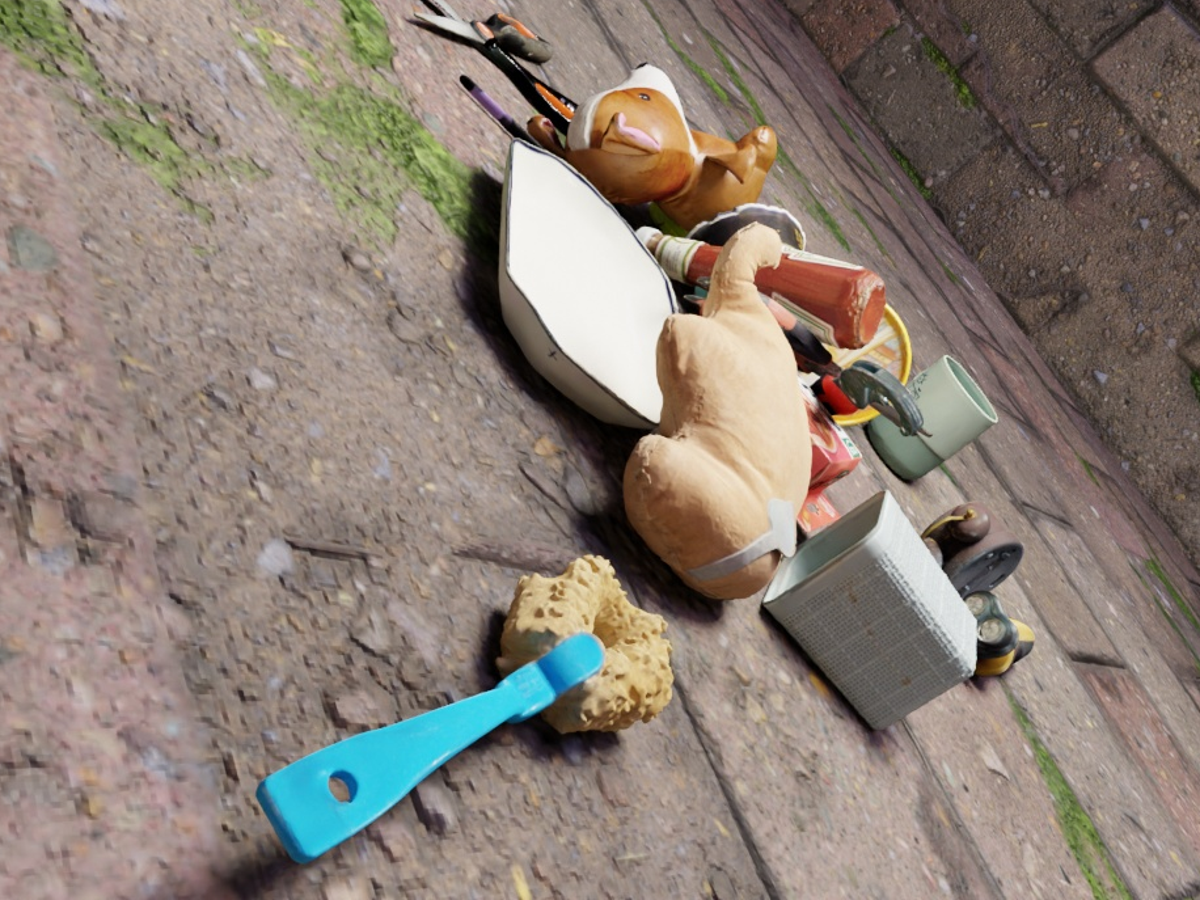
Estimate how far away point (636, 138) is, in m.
0.909
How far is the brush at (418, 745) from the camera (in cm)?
43.9
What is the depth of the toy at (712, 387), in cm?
70.1
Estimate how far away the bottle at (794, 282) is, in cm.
90.7
